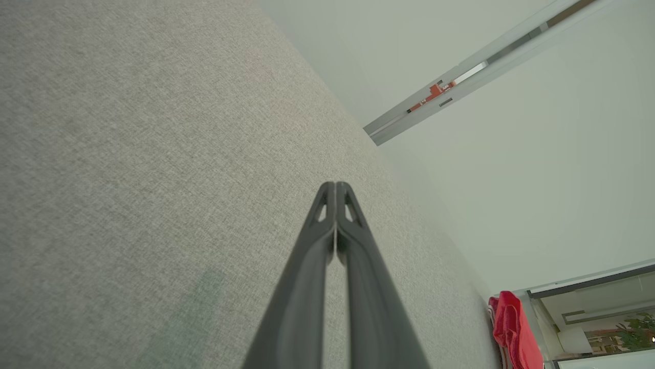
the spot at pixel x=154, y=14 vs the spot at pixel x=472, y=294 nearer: the spot at pixel x=154, y=14
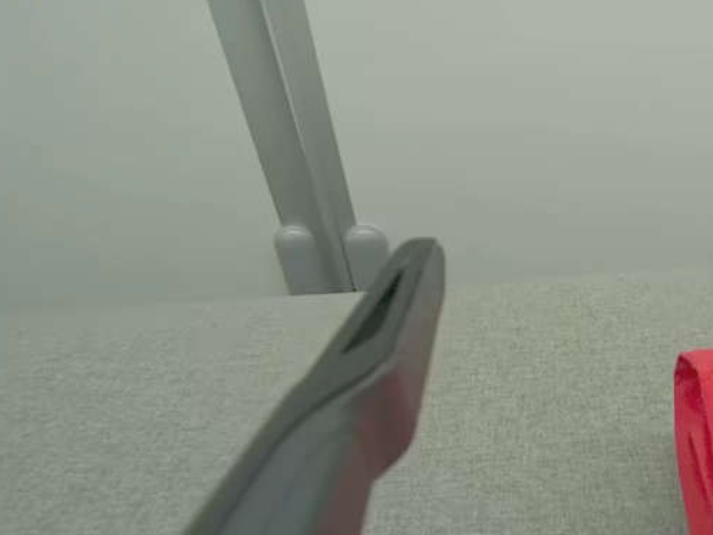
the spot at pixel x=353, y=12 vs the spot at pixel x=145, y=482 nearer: the spot at pixel x=145, y=482
